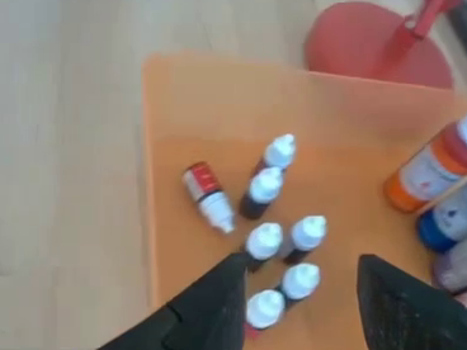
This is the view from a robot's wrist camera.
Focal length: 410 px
Is the orange-capped food coloring bottle seen at (456, 152)'s pixel column index in the image higher than the dark food coloring bottle seen at (267, 183)'s?
a) no
b) yes
-> b) yes
Suppose the dark food coloring bottle seen at (267, 183) got nudged directly toward the orange-capped food coloring bottle seen at (456, 152). Would it move to the left or right in the image?
a) left
b) right
-> b) right
